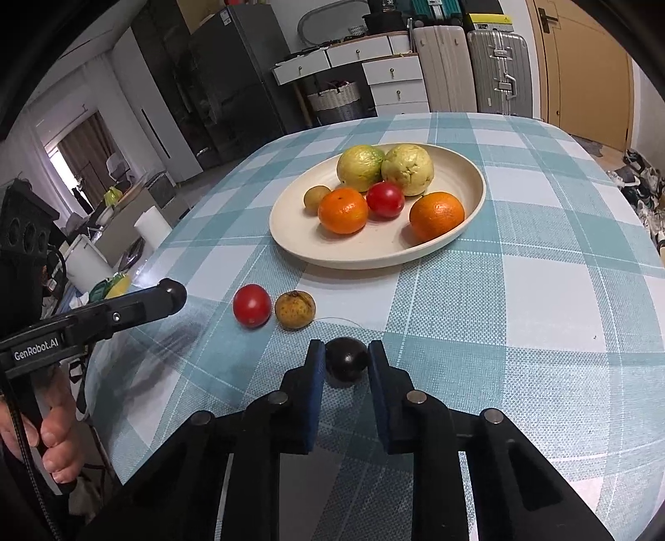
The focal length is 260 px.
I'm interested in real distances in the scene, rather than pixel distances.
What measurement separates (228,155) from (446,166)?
9.346ft

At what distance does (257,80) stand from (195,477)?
2.235 metres

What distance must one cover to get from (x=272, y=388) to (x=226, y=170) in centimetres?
282.2

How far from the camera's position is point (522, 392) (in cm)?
9.9

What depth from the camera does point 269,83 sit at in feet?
5.177

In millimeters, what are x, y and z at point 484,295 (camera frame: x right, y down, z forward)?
(102, 15, 150)

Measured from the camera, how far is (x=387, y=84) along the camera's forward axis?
136.3cm

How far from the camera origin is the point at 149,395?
0.185m

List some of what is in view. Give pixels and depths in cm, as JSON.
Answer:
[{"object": "brown fruit", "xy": [295, 309], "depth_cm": 16.5}, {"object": "tomato", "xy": [251, 304], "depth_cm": 18.0}, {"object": "cream plate", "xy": [374, 258], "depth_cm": 16.5}]

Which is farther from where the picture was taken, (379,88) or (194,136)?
(194,136)

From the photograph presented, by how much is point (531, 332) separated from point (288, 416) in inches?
5.78

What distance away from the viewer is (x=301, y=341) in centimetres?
17.3

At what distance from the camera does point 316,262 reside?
0.626 ft

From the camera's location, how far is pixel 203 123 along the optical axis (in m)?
2.204

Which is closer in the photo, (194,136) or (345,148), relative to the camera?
(345,148)

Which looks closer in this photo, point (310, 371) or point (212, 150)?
point (310, 371)

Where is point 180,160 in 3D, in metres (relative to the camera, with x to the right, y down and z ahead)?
(-1.994, -1.464, 2.682)

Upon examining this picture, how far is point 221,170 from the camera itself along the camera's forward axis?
2548 millimetres
